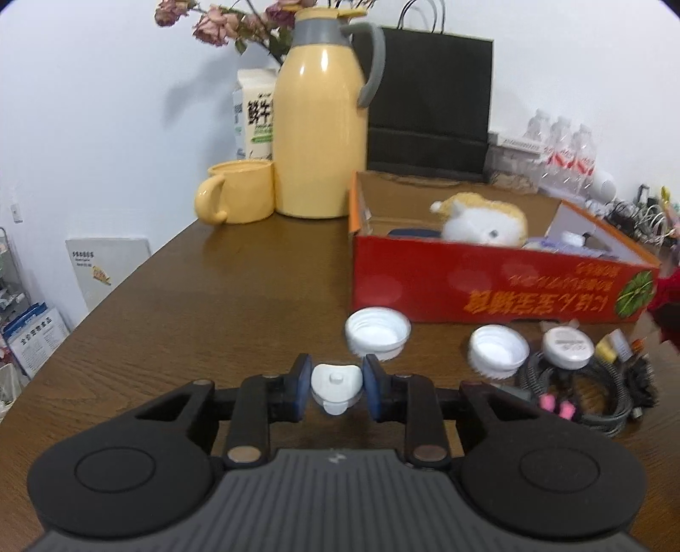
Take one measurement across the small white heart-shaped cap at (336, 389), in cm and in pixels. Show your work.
Actual size ≈ 2.1 cm
Edge pixels: (335, 416), (337, 365)
Size in the image = √((337 - 335)² + (416 - 365)²) = 51 px
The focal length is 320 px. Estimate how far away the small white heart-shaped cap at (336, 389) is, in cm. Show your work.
Distance from the camera = focal length × actual size / size in the image = 320 × 2.1 / 51 = 13.2 cm
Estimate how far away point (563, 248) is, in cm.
26.3
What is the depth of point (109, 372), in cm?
17.8
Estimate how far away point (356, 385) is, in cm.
12.1
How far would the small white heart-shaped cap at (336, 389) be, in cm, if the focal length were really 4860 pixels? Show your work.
Distance from the camera = focal length × actual size / size in the image = 4860 × 2.1 / 51 = 200.1 cm
